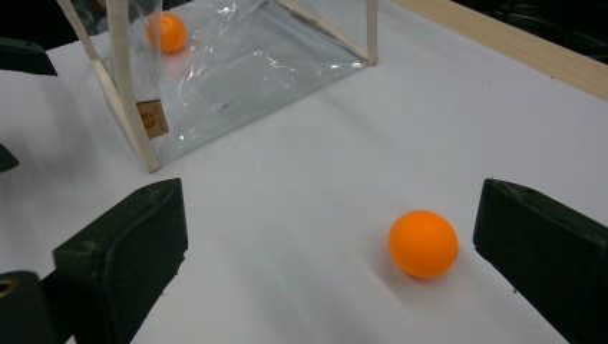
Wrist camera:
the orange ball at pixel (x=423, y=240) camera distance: 17.3 centimetres
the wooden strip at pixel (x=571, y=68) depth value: 33.9 centimetres
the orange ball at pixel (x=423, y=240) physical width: 3.8 centimetres
